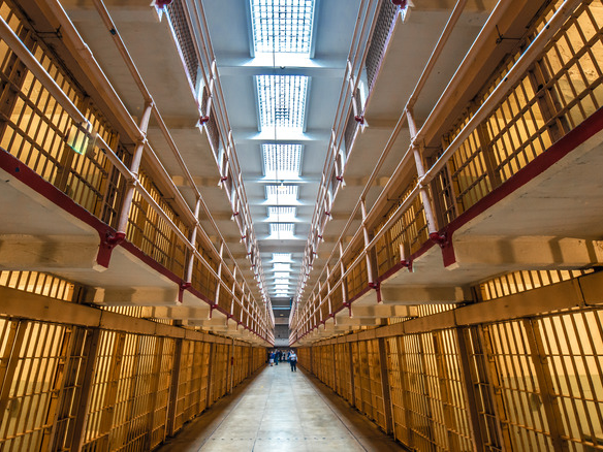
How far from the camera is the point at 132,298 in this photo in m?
5.39

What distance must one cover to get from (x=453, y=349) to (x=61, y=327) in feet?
20.8

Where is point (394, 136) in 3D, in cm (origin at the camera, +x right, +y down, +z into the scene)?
(126, -122, 475)

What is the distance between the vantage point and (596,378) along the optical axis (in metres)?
3.80

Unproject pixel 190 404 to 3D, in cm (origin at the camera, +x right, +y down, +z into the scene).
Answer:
(-358, 571, 1085)

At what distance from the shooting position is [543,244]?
3.52 meters

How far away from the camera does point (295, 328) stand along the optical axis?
31885 mm

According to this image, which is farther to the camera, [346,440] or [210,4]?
[346,440]

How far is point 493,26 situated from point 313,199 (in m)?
12.8

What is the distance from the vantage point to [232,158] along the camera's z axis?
983 centimetres

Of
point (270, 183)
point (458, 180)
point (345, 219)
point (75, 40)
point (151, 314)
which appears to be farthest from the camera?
point (270, 183)

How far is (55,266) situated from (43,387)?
2365mm

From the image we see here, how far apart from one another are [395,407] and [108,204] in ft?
27.1

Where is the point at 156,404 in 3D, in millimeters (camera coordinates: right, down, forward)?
(-3446, 4213, 7972)

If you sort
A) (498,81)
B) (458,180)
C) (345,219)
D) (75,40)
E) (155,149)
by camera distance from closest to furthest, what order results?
(75,40) < (498,81) < (458,180) < (155,149) < (345,219)

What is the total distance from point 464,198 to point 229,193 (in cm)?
689

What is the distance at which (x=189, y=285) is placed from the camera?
560 centimetres

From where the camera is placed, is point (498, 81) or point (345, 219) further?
point (345, 219)

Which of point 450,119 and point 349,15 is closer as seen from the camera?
point 450,119

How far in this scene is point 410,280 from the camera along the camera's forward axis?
5.12 metres

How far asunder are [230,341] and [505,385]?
14840mm

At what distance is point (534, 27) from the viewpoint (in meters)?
3.48

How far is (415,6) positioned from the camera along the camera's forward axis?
3.90 m
